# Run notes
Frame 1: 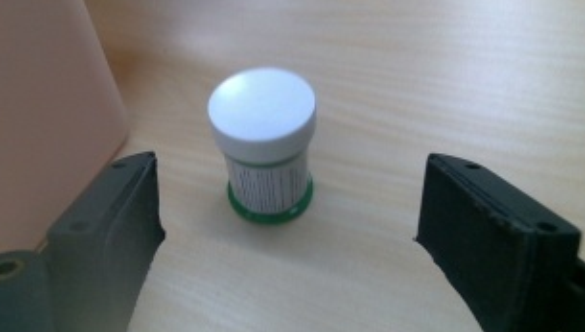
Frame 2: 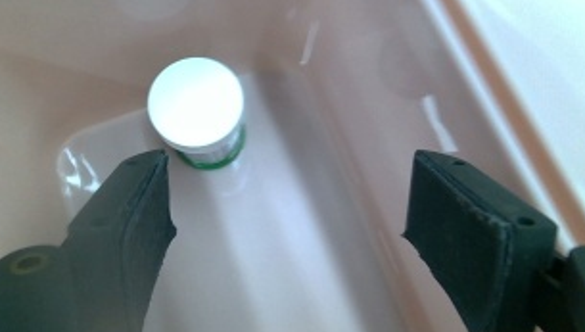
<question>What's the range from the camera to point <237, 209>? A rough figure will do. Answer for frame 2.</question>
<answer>22 cm.</answer>
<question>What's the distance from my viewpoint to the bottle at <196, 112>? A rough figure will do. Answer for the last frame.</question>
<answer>17 cm.</answer>
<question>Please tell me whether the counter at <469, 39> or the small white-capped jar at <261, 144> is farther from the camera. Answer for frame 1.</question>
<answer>The counter.</answer>
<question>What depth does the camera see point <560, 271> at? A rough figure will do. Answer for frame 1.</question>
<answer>7 cm.</answer>
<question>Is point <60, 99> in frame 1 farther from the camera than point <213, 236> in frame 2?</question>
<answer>No.</answer>
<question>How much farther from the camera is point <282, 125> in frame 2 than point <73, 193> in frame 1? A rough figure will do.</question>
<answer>5 cm.</answer>
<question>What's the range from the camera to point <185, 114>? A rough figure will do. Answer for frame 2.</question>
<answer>17 cm.</answer>
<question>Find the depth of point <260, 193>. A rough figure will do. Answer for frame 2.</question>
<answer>23 cm.</answer>
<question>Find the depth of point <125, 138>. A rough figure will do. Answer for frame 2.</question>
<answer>22 cm.</answer>
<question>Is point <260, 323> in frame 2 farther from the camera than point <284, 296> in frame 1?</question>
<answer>Yes.</answer>
